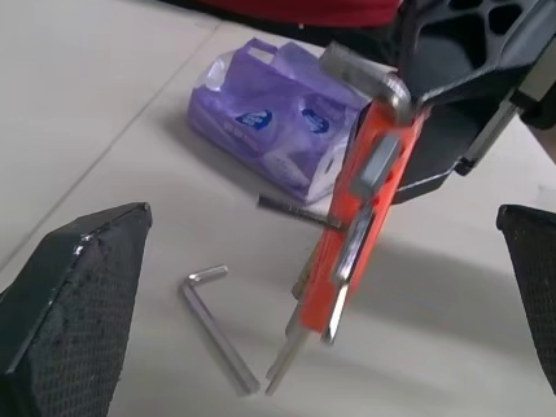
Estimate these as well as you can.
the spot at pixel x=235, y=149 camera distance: 35 cm
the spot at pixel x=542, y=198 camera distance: 45 cm
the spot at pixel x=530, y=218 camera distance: 9 cm
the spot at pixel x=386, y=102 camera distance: 8 cm
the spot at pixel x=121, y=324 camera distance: 9 cm
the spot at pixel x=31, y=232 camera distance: 25 cm
